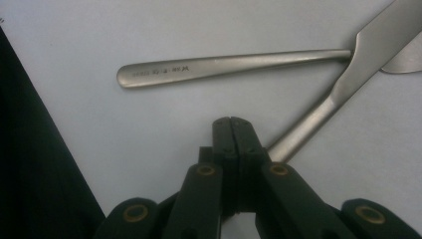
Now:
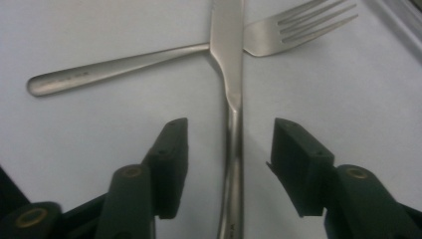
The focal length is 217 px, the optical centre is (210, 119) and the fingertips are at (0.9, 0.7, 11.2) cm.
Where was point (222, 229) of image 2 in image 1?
out of view
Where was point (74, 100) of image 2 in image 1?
[165, 97]
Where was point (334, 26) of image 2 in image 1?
out of view
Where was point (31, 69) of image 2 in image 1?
[124, 56]
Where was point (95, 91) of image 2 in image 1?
[190, 89]
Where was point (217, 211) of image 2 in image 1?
out of view
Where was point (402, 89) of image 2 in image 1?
out of view
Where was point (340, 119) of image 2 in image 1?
out of view
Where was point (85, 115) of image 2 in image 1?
[175, 115]
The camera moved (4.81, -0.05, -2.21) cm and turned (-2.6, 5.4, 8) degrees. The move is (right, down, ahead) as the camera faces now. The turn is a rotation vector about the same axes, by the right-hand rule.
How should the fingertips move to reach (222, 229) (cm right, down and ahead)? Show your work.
In image 1: out of view, so can't triangulate
Depth by eye ≈ 12.9 cm
Right of the camera = (x − centre x) × depth ÷ focal length = (222 − 210) × 12.9 ÷ 217 = 0.7 cm
Down from the camera = (y − centre y) × depth ÷ focal length = (229 − 119) × 12.9 ÷ 217 = 6.5 cm
From the fingertips = (right, down, depth) − fingertips = (0.7, 6.5, 12.9) − (0.9, 0.7, 11.2) = (-0.2, 5.8, 1.7) cm
Between the fingers? no
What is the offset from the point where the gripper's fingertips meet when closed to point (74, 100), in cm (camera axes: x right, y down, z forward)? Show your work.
In image 1: (165, 97)
Lens distortion: small
Without the rotation = (165, 97) rotated by (2.6, -5.4, -8) degrees = (140, 94)
Parallax in x = 140 − 74 = 66 px
Pixels from centre = 140 − 210 = -70 px
Depth = (focal length × move right − pixels from centre × move ahead) ÷ parallax = (217 × 4.81 − (-70) × (-2.21)) ÷ 66 = (1043.77 − 154.7) ÷ 66 = 889.07 ÷ 66 = 13.5 cm
Right of the camera = (x − centre x) × depth ÷ focal length = (74 − 210) × 13.5 ÷ 217 = -8.5 cm
Down from the camera = (y − centre y) × depth ÷ focal length = (100 − 119) × 13.5 ÷ 217 = -1.2 cm
From the fingertips = (right, down, depth) − fingertips = (-8.5, -1.2, 13.5) − (0.9, 0.7, 11.2) = (-9.4, -1.9, 2.3) cm
Between the fingers? no
